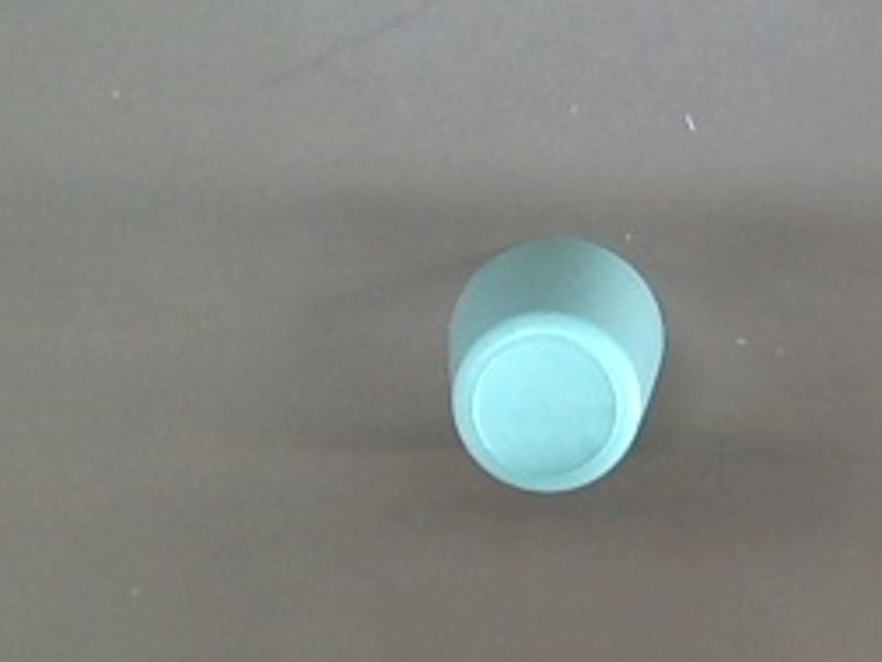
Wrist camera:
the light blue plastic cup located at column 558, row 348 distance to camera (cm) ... 39.8
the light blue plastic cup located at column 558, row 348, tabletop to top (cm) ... 8.4
